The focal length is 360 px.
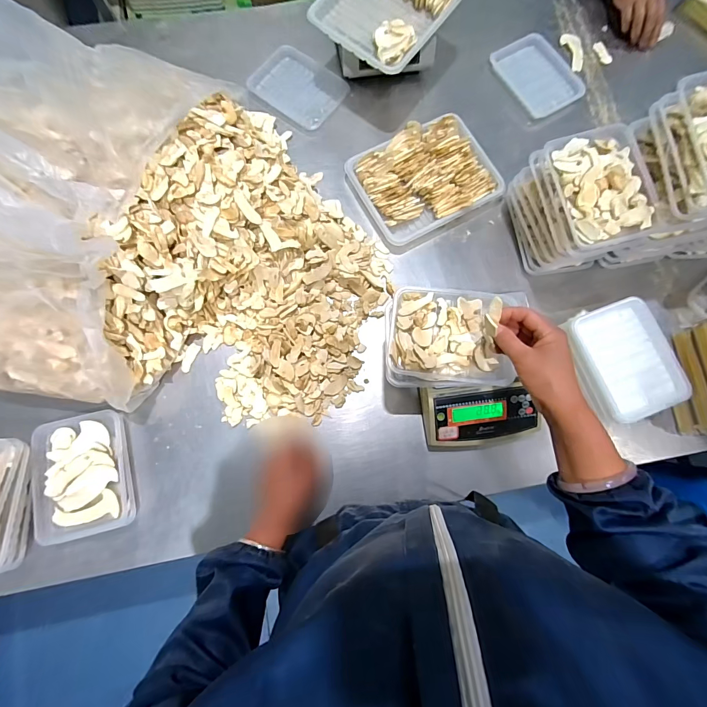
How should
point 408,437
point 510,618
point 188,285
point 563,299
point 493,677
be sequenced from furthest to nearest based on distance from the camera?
point 563,299 → point 408,437 → point 188,285 → point 510,618 → point 493,677

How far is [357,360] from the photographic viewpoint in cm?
65.0

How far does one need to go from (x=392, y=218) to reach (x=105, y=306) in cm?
50.7

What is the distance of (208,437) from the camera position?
2.037 ft

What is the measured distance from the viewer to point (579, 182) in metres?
0.542

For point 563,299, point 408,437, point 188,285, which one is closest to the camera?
point 188,285

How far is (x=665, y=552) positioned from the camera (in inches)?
12.86

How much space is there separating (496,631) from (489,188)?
71.7 cm

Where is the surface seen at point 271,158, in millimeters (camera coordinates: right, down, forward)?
(-149, -354, 658)

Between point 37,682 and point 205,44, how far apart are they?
2000mm

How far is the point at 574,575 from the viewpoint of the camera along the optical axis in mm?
236

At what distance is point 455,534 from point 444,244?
56.8 centimetres

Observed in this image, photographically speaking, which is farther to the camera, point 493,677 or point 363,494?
point 363,494

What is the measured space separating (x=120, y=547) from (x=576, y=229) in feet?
2.817

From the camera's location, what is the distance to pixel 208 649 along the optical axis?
35.0 cm

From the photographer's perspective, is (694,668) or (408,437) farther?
(408,437)

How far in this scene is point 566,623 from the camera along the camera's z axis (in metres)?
0.202

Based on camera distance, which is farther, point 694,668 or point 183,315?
point 183,315

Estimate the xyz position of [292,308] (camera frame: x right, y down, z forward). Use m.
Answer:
(-0.112, -0.083, 0.660)

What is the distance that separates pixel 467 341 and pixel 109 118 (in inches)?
25.07

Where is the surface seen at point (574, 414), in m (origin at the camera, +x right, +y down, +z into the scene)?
(0.228, 0.063, 0.374)

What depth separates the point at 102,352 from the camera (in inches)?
20.31

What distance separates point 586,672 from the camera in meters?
0.181
